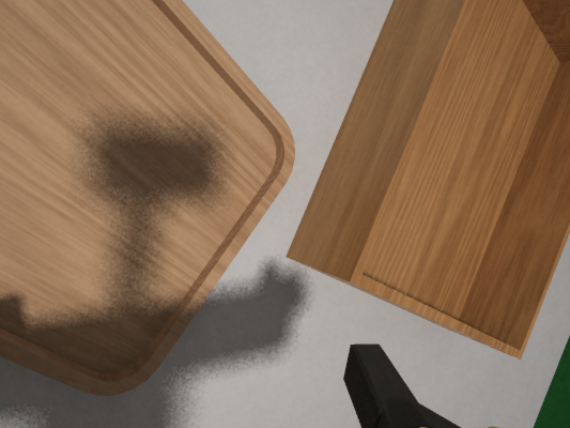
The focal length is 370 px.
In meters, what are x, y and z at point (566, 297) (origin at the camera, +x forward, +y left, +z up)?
(0.456, -0.299, -0.093)

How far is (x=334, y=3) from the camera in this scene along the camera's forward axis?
209 mm

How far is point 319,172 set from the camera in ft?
0.721

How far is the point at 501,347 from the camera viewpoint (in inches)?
10.73

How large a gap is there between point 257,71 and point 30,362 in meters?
0.165

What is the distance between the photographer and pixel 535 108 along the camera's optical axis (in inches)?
13.62

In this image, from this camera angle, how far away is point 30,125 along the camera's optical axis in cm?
12.7

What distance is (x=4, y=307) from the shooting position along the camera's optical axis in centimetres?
12.8

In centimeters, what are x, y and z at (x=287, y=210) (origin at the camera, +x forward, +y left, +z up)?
(21.0, 0.1, 0.2)

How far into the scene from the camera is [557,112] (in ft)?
1.121

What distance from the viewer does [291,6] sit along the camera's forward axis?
7.60 inches

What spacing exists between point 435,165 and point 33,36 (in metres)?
0.250

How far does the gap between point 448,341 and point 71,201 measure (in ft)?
1.022

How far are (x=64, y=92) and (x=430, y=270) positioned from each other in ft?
0.868

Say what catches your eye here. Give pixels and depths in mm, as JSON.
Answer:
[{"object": "tray", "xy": [17, 156], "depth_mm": 125}]
